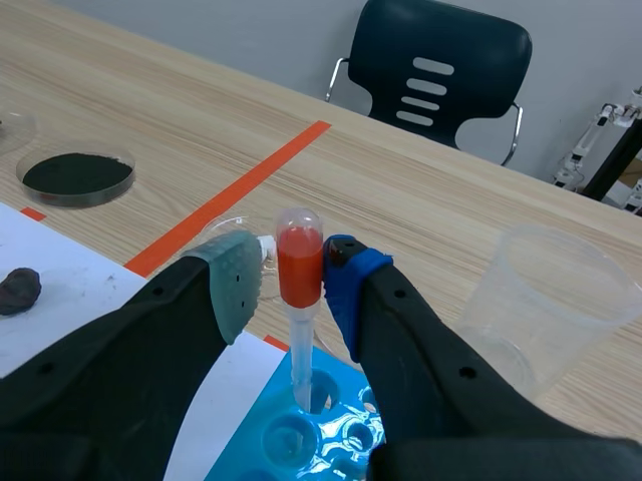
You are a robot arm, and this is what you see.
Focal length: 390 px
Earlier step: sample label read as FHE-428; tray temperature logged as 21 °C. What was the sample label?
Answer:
FHE-428
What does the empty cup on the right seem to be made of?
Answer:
Clear plastic
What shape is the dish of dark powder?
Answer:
The dish is round and shallow.
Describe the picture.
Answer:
A gripper holds a dropper with a red top above a blue rack on a wooden table, with a dish of dark powder, a clear cup and a dark chair nearby.
Could you estimate how far the dropper at x=300, y=291 is from the camera? Round it. Reply in plain English.
Answer:
Relative to the camera, the dropper at x=300, y=291 sits at a depth of 11 cm.
